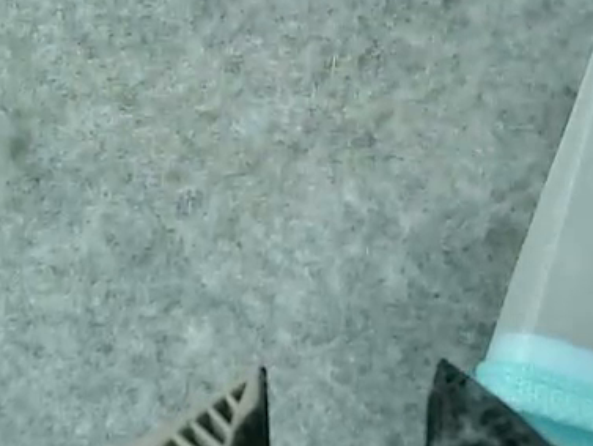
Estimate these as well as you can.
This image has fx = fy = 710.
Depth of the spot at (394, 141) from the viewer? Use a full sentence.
The depth of the spot at (394, 141) is 19.8 centimetres.

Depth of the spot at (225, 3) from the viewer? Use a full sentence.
The depth of the spot at (225, 3) is 22.5 centimetres.

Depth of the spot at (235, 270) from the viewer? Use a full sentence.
The depth of the spot at (235, 270) is 19.5 centimetres.

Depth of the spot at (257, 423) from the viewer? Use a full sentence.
The depth of the spot at (257, 423) is 11.5 centimetres.

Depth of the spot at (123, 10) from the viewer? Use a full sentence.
The depth of the spot at (123, 10) is 23.2 centimetres.

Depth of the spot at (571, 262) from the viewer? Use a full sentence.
The depth of the spot at (571, 262) is 17.7 centimetres.

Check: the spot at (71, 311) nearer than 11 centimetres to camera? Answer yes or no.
No.

